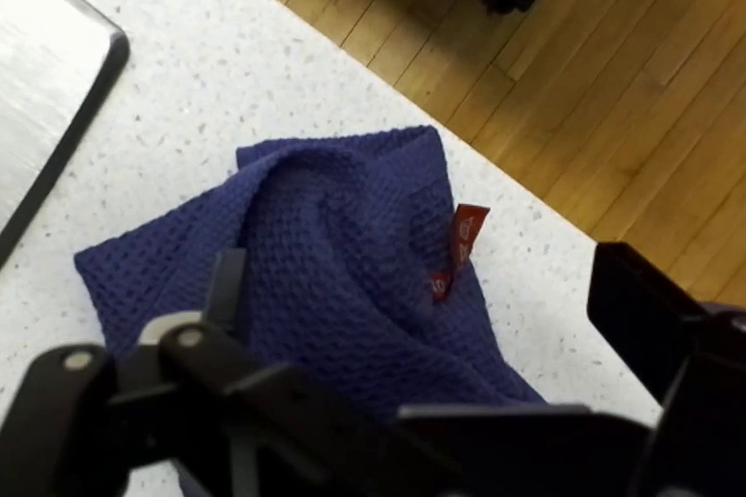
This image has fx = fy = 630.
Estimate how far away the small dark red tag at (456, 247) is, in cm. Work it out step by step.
Physical span ≈ 3.6 cm
Endpoints: (434, 298), (474, 206)
Apparent span = √((474 - 434)² + (298 - 206)²) = 100 px
Depth = focal length × physical span / apparent span = 630 × 3.6 / 100 = 22.7 cm
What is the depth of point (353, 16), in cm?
109.4
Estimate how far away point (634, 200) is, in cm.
118.9
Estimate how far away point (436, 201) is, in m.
0.229
